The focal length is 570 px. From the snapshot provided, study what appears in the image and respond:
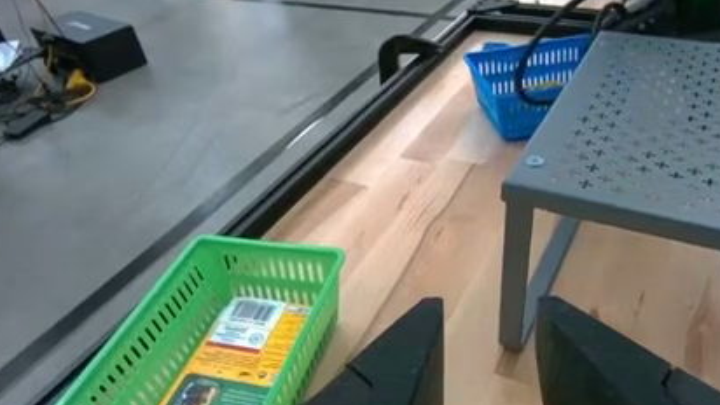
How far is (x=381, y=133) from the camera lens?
60.0 cm

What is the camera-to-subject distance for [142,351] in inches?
13.86

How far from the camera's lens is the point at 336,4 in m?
3.599

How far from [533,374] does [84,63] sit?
322.2cm

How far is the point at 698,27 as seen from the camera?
0.452 meters

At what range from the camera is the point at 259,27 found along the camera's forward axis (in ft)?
11.322

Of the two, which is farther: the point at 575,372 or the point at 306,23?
the point at 306,23

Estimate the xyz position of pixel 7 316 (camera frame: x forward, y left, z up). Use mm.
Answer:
(1772, 1006, -333)

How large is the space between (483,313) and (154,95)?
2.804 meters

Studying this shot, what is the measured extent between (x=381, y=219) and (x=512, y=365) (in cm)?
18.3

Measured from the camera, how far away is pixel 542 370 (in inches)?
3.77

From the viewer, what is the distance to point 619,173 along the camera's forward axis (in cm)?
27.2

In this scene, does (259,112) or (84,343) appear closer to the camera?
(84,343)

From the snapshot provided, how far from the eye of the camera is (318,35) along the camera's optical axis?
323.4cm

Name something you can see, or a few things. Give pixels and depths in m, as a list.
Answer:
- crayon box (235,356): 0.360 m

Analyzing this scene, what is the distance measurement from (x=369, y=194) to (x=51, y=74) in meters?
3.177

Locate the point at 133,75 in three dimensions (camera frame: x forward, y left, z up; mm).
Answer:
(3118, 1149, 652)

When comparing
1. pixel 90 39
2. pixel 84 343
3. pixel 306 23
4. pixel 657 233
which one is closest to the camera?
pixel 657 233
